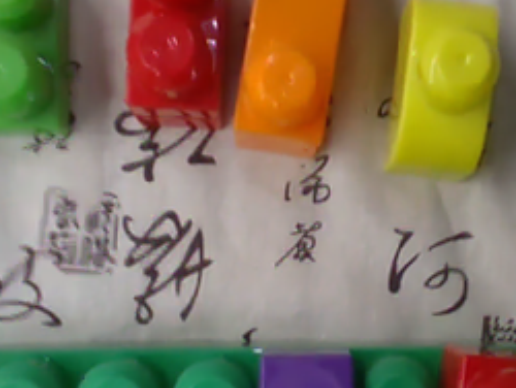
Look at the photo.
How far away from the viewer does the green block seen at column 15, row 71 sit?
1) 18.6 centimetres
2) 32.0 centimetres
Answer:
2) 32.0 centimetres
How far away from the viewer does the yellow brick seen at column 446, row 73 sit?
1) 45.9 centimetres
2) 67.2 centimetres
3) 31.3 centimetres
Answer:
3) 31.3 centimetres
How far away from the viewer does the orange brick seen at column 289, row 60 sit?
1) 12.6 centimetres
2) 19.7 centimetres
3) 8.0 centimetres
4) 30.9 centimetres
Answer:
4) 30.9 centimetres
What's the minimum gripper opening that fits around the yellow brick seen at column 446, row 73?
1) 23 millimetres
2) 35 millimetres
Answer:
2) 35 millimetres
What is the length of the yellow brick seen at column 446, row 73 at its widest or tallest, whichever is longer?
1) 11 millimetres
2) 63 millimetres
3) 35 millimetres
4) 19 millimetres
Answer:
2) 63 millimetres
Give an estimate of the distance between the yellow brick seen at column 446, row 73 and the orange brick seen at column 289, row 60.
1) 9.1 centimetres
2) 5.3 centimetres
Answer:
2) 5.3 centimetres
